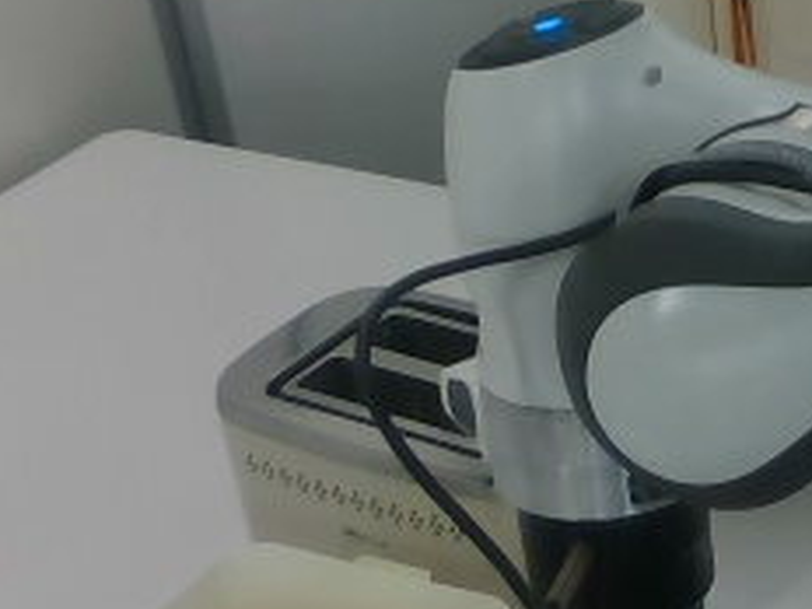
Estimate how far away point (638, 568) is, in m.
0.80
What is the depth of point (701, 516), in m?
0.82
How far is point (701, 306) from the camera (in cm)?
62.9
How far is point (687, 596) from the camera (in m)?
0.82
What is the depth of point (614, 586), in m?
0.80
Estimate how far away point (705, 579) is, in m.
0.83
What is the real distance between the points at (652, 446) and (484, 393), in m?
0.15
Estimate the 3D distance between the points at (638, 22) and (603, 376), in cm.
14.7
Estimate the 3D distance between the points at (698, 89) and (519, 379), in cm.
12.5
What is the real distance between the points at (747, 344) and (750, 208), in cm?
4.9
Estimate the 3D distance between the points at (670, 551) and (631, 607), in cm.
2.6
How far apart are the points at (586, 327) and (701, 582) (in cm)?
20.1
